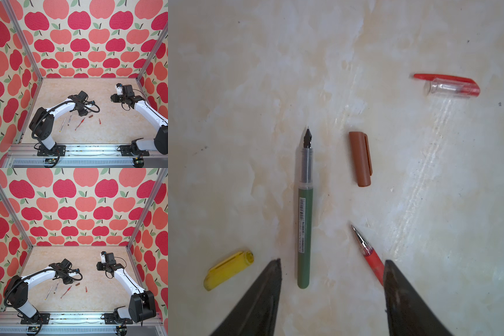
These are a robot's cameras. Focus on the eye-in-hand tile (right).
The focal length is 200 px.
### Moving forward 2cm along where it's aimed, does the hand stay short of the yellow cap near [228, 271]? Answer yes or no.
yes

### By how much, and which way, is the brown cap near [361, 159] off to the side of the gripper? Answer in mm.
right by 25mm

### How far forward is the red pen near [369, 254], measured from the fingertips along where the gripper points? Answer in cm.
approximately 5.0cm

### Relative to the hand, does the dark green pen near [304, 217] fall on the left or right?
left

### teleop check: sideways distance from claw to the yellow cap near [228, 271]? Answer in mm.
left by 84mm

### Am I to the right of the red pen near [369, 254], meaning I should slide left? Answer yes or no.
no

